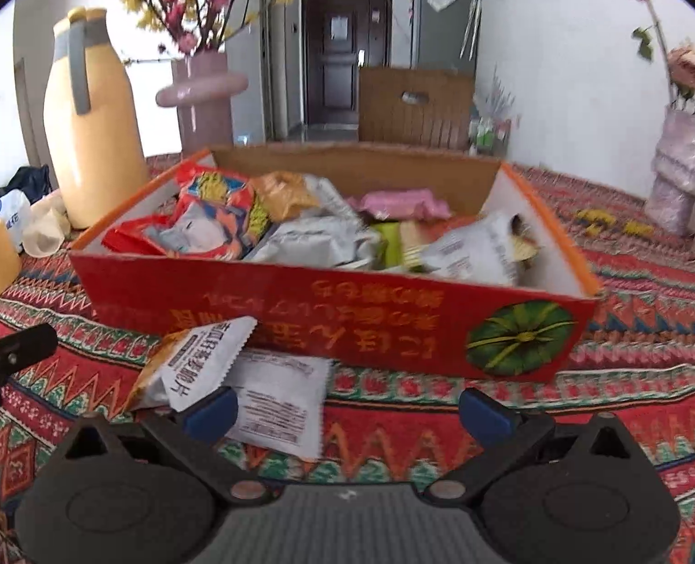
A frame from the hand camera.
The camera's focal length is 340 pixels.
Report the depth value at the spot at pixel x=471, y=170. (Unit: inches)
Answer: 12.7 in
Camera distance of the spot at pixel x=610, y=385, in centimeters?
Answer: 17.2 cm
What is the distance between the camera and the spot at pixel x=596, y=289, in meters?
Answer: 0.141 m
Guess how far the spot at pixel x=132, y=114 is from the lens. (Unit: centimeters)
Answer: 35.3 cm
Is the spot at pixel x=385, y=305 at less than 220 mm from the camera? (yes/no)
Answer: Yes
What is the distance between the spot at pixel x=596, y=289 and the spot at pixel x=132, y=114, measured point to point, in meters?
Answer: 0.525 m
